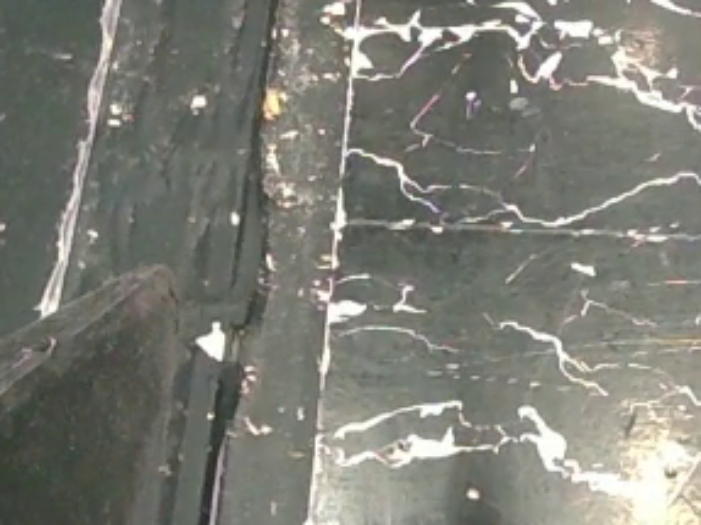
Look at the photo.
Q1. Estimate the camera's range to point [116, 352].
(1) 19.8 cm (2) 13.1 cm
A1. (2) 13.1 cm

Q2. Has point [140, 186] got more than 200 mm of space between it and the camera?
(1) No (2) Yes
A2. (2) Yes

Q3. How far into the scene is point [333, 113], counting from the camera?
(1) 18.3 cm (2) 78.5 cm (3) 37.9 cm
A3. (3) 37.9 cm

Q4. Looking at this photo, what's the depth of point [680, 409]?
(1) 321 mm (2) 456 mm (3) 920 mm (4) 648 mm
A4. (1) 321 mm

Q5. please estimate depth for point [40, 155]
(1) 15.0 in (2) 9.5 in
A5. (1) 15.0 in

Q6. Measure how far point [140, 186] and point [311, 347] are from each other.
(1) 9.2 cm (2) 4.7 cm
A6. (1) 9.2 cm

